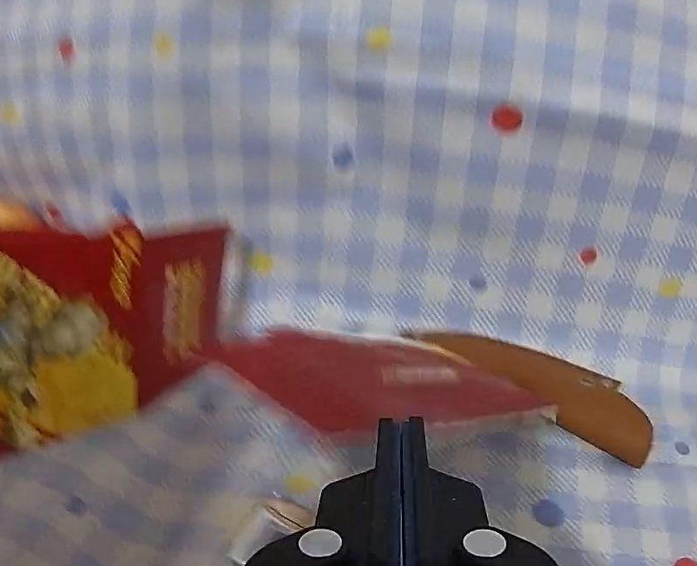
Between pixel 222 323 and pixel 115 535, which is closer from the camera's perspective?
pixel 115 535

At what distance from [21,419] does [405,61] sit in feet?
0.761

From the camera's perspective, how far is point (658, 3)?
0.211 m

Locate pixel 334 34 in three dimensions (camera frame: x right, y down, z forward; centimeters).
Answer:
(-0.9, -12.3, 24.6)

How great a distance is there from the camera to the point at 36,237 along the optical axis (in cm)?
16.5

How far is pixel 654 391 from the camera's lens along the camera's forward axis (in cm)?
27.6

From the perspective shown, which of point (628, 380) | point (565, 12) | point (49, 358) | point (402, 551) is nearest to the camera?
point (402, 551)

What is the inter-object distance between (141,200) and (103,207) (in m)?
0.033

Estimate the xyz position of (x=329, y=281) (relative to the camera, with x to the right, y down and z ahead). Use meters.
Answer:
(-0.011, -0.001, 0.318)

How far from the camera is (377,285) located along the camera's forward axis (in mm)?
315

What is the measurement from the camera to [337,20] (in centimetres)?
24.3

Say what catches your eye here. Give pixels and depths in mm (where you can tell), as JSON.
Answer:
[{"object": "brown knife handle", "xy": [549, 385], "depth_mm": 263}, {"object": "red panel", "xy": [392, 385]}]

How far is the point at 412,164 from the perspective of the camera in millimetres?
274

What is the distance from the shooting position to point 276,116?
0.873 feet

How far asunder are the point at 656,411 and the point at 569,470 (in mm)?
81

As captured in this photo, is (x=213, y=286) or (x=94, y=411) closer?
(x=94, y=411)

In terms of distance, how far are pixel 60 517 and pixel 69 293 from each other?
9.0cm

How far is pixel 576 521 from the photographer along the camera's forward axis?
0.201 meters
